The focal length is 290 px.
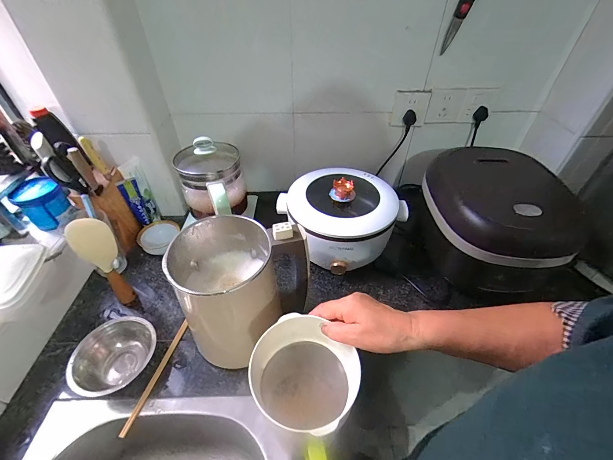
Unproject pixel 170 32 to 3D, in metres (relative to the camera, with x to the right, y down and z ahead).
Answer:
(-0.325, -0.471, 0.696)

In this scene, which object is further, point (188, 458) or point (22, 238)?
point (22, 238)

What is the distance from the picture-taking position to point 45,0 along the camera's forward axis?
50.7 cm

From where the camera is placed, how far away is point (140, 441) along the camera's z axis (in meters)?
0.556

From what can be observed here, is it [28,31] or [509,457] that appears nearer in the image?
[509,457]

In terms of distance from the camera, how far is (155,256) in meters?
0.731

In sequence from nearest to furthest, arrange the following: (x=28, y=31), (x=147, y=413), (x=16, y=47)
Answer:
(x=147, y=413) → (x=28, y=31) → (x=16, y=47)

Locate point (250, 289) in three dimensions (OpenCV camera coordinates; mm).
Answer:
(-93, 99, 486)

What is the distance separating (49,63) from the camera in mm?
580

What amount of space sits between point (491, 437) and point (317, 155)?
29.46 inches

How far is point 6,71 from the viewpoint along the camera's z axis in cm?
65.1

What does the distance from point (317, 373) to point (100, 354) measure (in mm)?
376

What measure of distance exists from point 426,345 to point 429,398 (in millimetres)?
1052

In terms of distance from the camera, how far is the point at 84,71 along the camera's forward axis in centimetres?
59.7

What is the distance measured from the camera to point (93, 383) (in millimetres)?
486

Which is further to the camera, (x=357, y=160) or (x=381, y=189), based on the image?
(x=357, y=160)

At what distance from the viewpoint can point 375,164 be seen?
888 mm

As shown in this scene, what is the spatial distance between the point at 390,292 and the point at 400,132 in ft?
1.442

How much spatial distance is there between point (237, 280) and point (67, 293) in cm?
36.6

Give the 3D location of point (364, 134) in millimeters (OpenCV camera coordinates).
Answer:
(163, -267, 814)

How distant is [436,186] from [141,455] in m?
0.785

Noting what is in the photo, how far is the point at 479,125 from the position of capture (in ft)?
2.655

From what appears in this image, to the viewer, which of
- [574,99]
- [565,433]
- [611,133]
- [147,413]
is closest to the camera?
[565,433]
